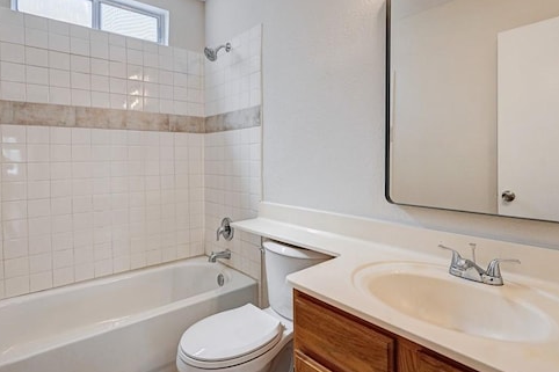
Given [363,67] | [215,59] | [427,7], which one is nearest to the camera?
[427,7]

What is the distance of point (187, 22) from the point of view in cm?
252

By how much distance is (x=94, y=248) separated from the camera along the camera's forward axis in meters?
2.20

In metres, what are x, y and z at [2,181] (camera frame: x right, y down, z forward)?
(-1.65, -0.03, 1.84)

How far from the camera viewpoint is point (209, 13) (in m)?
2.55

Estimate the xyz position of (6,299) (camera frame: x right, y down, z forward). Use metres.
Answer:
(-1.64, 0.68, 1.90)

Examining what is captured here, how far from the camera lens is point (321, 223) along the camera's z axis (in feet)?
5.57

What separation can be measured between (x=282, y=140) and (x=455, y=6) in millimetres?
1085

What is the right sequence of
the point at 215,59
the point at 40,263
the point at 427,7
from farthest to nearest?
the point at 215,59
the point at 40,263
the point at 427,7

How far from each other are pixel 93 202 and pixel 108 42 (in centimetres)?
114

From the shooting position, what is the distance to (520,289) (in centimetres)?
101

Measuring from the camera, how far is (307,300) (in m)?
1.07

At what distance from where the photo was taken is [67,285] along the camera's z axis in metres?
2.11

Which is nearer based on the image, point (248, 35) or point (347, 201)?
point (347, 201)

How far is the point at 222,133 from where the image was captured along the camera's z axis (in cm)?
246

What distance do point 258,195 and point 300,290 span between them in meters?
1.13

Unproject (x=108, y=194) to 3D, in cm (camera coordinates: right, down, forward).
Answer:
(-122, 5, 223)

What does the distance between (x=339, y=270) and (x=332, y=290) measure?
17cm

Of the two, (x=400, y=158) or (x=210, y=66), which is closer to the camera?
(x=400, y=158)

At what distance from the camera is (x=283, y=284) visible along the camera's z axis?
162 centimetres

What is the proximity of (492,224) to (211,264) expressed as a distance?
194 cm

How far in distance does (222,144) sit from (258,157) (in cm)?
48

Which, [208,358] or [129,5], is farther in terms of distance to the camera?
[129,5]
